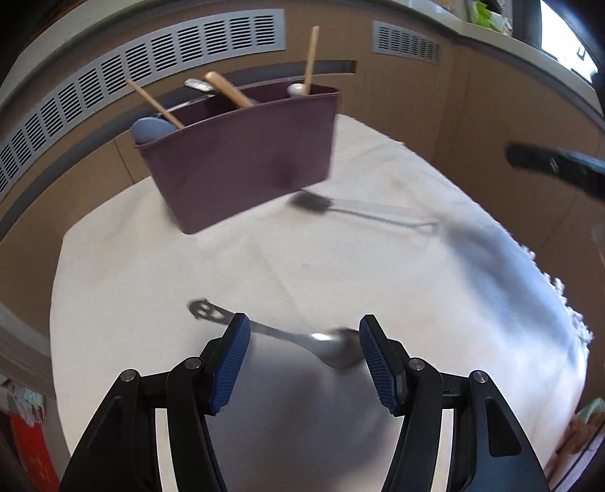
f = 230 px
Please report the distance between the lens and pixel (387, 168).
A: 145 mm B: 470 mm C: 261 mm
C: 261 mm
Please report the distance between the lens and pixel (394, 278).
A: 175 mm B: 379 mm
A: 175 mm
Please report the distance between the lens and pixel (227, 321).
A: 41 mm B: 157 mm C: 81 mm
B: 157 mm
